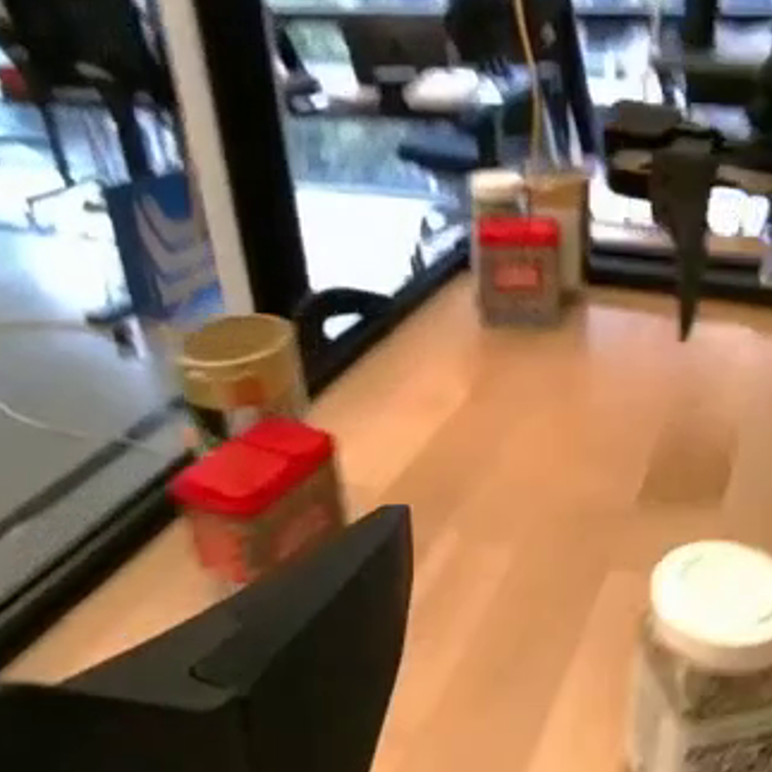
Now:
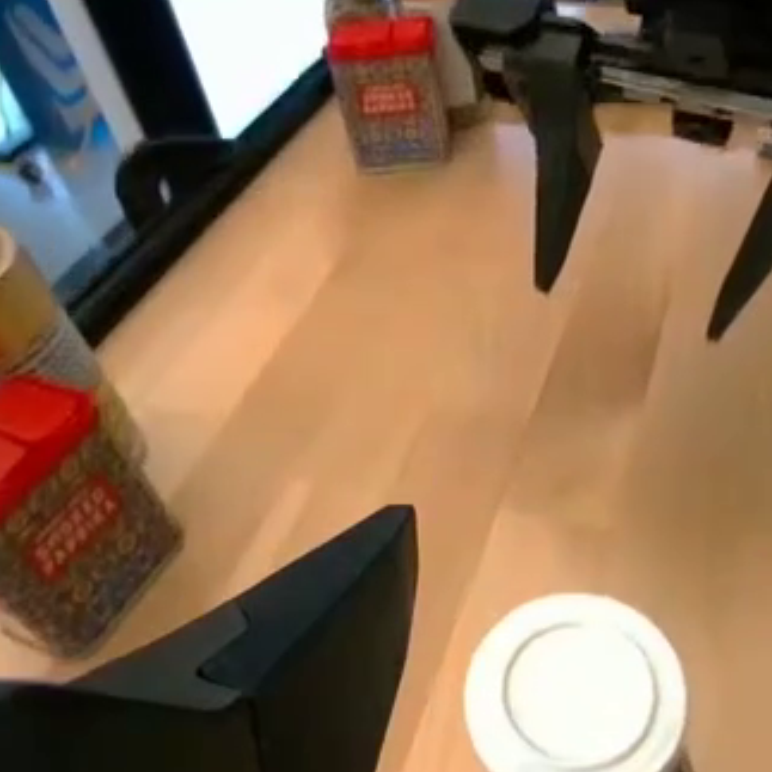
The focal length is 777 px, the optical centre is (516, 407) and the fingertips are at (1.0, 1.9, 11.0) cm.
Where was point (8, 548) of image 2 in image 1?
[265, 530]
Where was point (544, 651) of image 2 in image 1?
[705, 565]
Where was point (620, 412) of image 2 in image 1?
[703, 509]
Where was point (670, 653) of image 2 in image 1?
out of view
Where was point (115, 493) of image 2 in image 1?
[330, 514]
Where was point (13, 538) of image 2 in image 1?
[270, 524]
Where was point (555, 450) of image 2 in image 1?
[650, 530]
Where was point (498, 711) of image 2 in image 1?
[676, 593]
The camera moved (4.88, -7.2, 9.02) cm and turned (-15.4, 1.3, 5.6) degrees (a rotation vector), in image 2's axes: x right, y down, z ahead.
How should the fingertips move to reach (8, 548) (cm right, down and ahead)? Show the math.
Match in image 1: (265, 530)
Lens distortion: small
Without the rotation = (265, 530) rotated by (15.4, -1.3, -5.6) degrees = (251, 345)
Parallax in x = 251 - 8 = 243 px
Pixels from centre = 251 - 516 = -265 px
Depth = (focal length * move right - pixels from centre * move ahead) / parallax = (777 * 4.88 - (-265) * 9.02) / 243 = (3791.76 - (-2390.3)) / 243 = 6182.06 / 243 = 25.4 cm
Right of the camera ~ -16.8 cm
Down from the camera ~ 4.7 cm
Offset = (right, down, depth) - fingertips = (-16.8, 4.7, 25.4) - (1.0, 1.9, 11.0) = (-17.8, 2.8, 14.4) cm
Between the fingers? no
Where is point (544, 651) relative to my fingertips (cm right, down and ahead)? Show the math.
Match in image 1: (705, 565)
Lens distortion: small
Without the rotation = (705, 565) rotated by (15.4, -1.3, -5.6) degrees = (688, 336)
Parallax in y = 336 - 651 = -315 px
Pixels from centre = 336 - 407 = -71 px
Depth = (focal length * move down - pixels from centre * move ahead) / parallax = (777 * (-7.2) - (-71) * 9.02) / (-315) = (-5594.4 - (-640.42)) / (-315) = -4953.98 / (-315) = 15.7 cm
Right of the camera = (x - centre x) * depth / focal length = (544 - 516) * 15.7 / 777 = 0.6 cm
Down from the camera = (y - centre y) * depth / focal length = (651 - 407) * 15.7 / 777 = 4.9 cm
Offset = (right, down, depth) - fingertips = (0.6, 4.9, 15.7) - (1.0, 1.9, 11.0) = (-0.4, 3.0, 4.7) cm
Between the fingers? no
